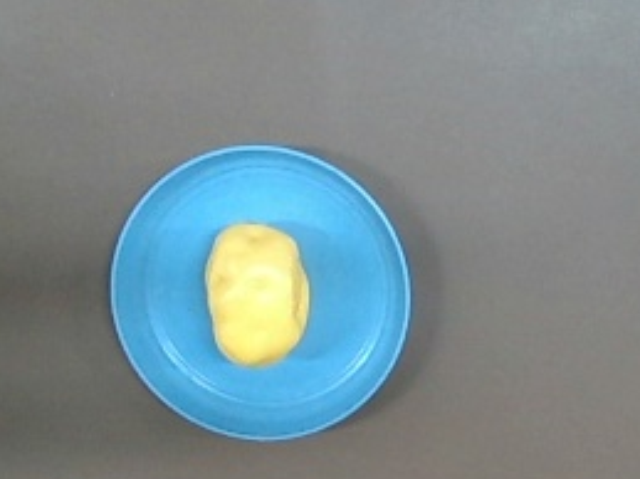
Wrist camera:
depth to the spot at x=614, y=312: 63 centimeters.
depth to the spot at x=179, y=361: 66 centimeters.
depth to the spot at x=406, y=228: 64 centimeters.
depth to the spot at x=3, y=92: 66 centimeters.
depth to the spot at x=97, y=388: 68 centimeters.
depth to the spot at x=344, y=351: 65 centimeters.
